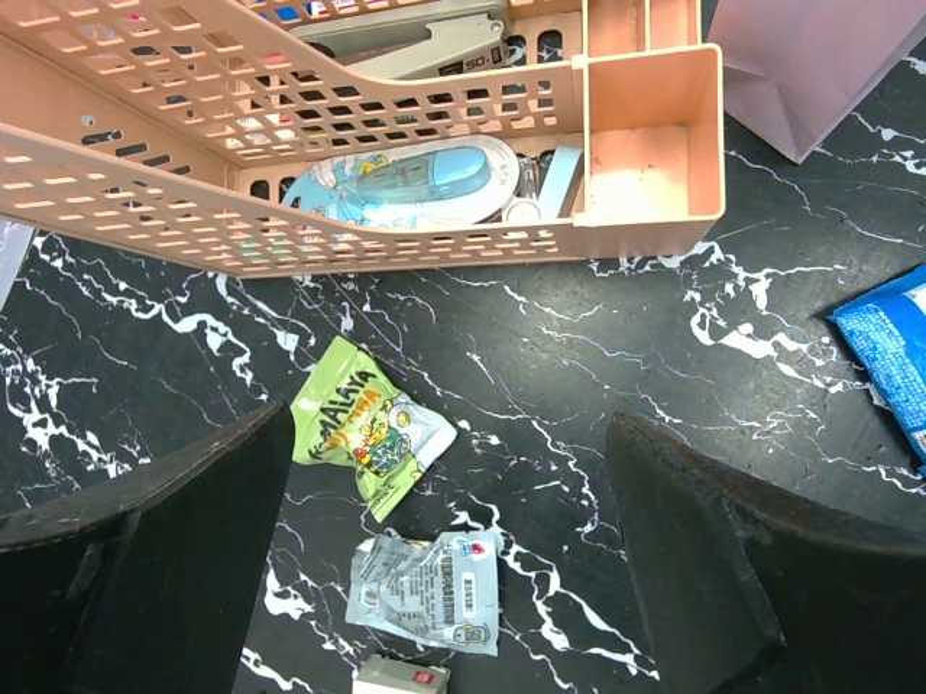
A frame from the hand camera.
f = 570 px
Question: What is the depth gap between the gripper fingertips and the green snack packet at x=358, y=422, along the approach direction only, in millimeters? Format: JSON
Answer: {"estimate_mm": 122}

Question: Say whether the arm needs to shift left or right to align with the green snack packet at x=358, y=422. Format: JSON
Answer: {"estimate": "left"}

